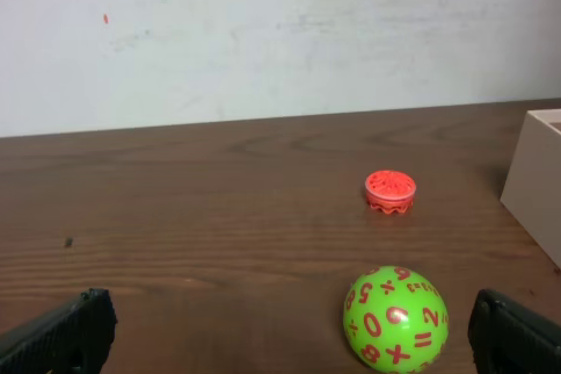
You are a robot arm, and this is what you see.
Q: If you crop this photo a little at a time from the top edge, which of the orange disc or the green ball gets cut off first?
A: The orange disc.
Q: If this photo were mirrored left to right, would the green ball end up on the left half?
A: Yes.
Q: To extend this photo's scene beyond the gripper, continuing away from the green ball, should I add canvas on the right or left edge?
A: Left.
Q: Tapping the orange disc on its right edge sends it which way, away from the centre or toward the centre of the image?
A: Toward the centre.
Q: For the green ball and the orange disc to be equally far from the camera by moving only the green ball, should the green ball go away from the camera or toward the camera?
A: Away from the camera.
